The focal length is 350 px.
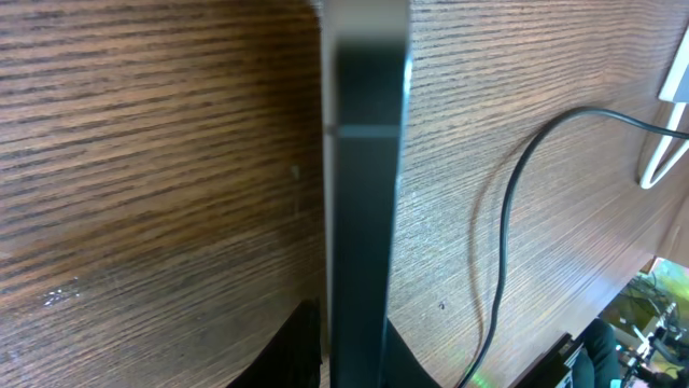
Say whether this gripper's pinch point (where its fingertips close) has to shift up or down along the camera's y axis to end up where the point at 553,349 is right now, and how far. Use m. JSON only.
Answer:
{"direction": "down", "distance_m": 0.164}

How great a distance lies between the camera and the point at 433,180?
15.2 centimetres

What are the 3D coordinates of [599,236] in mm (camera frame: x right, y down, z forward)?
(266, 43, 362)

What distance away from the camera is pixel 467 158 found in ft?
0.530

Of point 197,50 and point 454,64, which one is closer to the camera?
point 197,50

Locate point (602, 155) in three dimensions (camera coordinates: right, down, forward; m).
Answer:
(0.202, -0.031, 0.271)

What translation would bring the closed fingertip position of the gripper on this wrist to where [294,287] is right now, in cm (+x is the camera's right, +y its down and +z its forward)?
(-1.7, 0.0, 3.1)

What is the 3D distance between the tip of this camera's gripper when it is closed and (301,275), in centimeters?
3.5

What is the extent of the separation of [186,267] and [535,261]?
0.261 meters

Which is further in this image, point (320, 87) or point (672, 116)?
point (672, 116)

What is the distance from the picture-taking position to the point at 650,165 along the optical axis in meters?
0.333

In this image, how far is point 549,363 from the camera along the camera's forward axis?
1.398 ft

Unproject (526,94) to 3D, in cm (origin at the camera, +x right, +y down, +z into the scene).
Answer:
(9.0, -5.0, 17.1)

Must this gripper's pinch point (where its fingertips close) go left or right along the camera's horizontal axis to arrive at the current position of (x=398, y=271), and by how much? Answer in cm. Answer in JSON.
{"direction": "right", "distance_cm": 2.6}

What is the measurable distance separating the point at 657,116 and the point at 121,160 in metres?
0.415

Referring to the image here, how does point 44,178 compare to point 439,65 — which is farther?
point 439,65

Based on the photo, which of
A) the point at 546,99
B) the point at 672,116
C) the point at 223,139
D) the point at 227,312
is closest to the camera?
the point at 223,139

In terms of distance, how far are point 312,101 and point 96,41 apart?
2.04 inches

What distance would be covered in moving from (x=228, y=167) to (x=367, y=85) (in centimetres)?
5.8

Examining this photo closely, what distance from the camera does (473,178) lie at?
0.170 metres

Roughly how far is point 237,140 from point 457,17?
0.294 feet

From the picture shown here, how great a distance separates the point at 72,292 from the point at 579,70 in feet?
0.807

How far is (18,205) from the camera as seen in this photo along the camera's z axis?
7.1cm

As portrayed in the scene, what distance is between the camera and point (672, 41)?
10.36 inches

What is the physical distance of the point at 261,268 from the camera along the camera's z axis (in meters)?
0.114

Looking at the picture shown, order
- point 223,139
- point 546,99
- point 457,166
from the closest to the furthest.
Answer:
point 223,139, point 457,166, point 546,99

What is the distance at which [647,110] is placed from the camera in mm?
293
